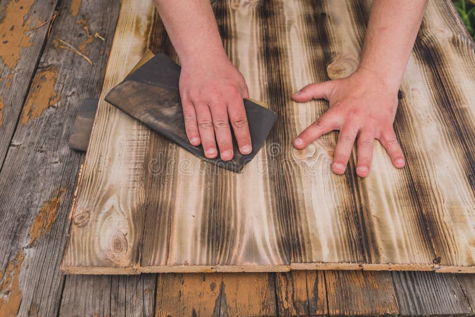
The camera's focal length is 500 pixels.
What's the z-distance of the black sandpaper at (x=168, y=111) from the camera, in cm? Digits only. 78.5
